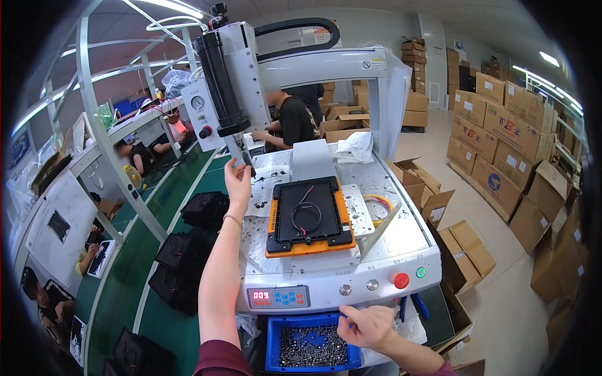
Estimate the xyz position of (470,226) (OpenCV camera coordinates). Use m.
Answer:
(1.224, 0.197, 0.973)

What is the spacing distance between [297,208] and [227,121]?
0.817ft

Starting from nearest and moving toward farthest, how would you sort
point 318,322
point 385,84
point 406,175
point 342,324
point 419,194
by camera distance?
point 342,324 < point 318,322 < point 385,84 < point 419,194 < point 406,175

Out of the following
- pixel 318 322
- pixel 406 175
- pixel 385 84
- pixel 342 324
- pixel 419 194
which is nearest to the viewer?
pixel 342 324

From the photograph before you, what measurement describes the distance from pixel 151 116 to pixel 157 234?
0.59 m

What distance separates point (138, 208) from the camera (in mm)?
565

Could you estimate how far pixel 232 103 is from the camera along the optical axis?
0.37 m

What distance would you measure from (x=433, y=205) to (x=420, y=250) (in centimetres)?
77.6

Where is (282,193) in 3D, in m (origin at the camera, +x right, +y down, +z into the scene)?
(-0.040, -0.013, 0.424)

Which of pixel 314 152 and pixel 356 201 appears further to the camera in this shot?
pixel 314 152

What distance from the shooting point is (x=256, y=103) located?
0.41 metres

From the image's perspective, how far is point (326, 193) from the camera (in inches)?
15.45

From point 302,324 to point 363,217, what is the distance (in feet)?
0.91

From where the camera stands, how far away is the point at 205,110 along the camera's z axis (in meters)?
0.49

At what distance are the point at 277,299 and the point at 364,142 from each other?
557 millimetres

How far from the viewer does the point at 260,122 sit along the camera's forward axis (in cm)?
45.1

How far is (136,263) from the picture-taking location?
2.684 feet

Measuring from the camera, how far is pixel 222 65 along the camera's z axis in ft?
1.03

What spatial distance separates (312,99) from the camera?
206.9 centimetres

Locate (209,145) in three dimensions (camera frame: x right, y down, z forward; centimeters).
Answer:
(-28.8, -17.1, 54.5)

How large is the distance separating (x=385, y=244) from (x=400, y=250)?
1.25 inches

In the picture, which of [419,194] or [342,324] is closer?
[342,324]

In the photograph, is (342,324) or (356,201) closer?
(342,324)
